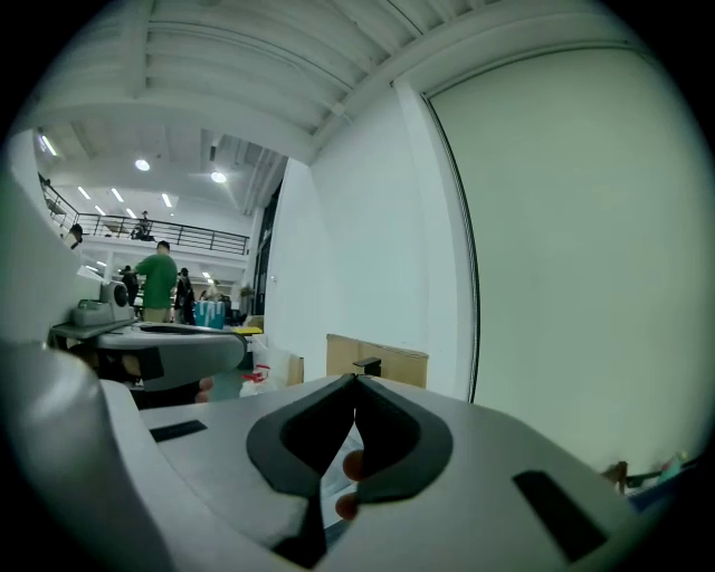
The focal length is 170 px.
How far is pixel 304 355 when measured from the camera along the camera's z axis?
119.5 cm

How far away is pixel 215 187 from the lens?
4.489 metres

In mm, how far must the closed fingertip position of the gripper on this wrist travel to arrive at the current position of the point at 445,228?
558

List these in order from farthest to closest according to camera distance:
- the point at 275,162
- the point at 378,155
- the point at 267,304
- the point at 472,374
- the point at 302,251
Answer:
the point at 275,162 → the point at 267,304 → the point at 302,251 → the point at 378,155 → the point at 472,374

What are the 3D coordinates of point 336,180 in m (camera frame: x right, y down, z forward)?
(-0.150, -0.822, 1.154)

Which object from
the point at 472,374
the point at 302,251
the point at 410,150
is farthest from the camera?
the point at 302,251

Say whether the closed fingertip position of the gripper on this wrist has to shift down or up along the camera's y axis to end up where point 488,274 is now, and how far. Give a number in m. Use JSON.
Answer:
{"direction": "up", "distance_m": 0.107}

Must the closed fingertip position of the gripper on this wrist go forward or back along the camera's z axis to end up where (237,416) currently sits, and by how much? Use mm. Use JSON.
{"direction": "back", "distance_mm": 60}

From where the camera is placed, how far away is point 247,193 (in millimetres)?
5164

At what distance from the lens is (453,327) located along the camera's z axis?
451mm

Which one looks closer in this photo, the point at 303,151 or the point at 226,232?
the point at 303,151

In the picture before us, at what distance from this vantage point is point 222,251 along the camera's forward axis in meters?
5.387

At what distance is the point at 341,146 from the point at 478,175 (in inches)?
45.30

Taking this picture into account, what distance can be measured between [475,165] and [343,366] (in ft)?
3.973

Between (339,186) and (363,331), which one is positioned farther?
(339,186)

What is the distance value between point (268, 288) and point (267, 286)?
0.104 meters

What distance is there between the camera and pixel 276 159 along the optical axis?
12.900 feet

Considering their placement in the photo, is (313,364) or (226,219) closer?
(313,364)

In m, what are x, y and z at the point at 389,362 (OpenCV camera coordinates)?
(0.124, 0.283, 0.597)

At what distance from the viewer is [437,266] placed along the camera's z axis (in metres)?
0.514

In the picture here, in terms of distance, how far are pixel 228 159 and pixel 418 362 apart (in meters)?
6.656

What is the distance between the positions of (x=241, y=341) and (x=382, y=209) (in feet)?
2.658

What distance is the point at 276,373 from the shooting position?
1220 mm

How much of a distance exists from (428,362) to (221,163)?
6882mm

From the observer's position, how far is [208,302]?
1876 mm

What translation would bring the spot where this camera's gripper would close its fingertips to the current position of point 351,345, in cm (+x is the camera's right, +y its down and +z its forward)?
(-1.8, 22.8, 67.8)

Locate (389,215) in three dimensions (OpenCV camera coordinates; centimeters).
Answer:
(15.1, -33.6, 73.2)
